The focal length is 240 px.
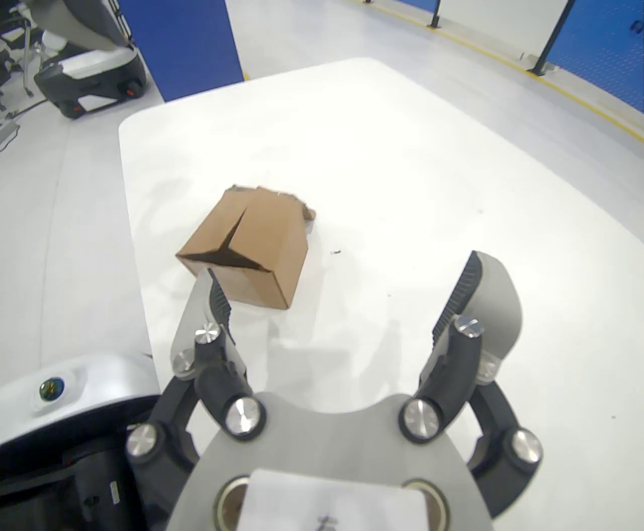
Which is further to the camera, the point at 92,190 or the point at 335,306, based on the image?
the point at 92,190

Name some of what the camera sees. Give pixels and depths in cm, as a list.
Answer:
- white wheeled machine [85,65]: 128.1 cm
- blue panel [181,39]: 102.4 cm
- carton [252,247]: 18.1 cm

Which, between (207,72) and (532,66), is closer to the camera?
(207,72)

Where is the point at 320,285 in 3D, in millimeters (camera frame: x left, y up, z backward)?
(9, -34, -261)

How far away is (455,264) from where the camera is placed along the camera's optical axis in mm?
283

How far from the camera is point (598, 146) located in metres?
1.609

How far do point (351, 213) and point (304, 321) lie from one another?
0.154m

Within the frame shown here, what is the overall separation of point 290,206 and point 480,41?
152.10 inches

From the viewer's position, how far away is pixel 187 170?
0.354 meters

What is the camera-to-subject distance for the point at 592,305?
259 mm

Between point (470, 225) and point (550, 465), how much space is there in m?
0.253

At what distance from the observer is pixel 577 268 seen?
28.5 centimetres

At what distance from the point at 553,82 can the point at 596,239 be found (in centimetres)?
296.8

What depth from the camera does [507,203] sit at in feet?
1.118

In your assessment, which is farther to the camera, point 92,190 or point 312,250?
point 92,190

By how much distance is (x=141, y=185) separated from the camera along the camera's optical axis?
1.101 ft

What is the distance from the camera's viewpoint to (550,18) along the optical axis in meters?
1.955

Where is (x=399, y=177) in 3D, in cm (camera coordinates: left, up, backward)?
(-10.4, 11.4, -36.2)
